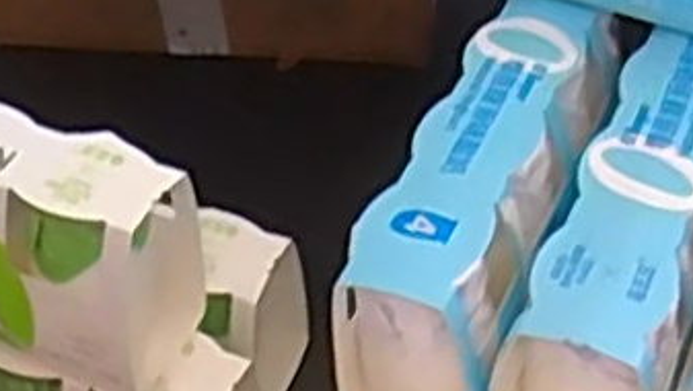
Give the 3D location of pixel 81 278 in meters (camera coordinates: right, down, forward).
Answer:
(-0.114, 0.036, 0.554)

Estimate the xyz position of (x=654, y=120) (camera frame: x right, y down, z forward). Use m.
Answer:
(0.133, -0.033, 0.567)

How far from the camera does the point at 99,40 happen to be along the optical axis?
915mm

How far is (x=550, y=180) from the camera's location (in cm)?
57.4

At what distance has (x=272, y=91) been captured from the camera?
95.0 cm

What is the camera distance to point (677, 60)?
23.35 inches

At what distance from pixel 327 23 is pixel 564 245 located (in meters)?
0.41

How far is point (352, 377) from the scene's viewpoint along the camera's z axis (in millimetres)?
563

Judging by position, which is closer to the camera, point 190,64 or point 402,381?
point 402,381

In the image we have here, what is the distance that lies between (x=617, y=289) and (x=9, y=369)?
0.29 metres

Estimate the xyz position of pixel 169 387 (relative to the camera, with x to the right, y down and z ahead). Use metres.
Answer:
(-0.081, 0.088, 0.596)

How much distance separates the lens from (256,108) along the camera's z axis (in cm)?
95.8

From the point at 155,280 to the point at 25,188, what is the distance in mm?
82

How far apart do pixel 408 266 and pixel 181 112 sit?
0.49 metres

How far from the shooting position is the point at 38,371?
0.60 metres

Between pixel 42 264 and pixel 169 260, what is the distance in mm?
63

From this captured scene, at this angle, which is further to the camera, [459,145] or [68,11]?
[68,11]

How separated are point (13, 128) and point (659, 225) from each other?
0.931 ft

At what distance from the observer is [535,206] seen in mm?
567

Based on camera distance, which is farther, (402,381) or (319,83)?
(319,83)

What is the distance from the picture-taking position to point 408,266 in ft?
1.69
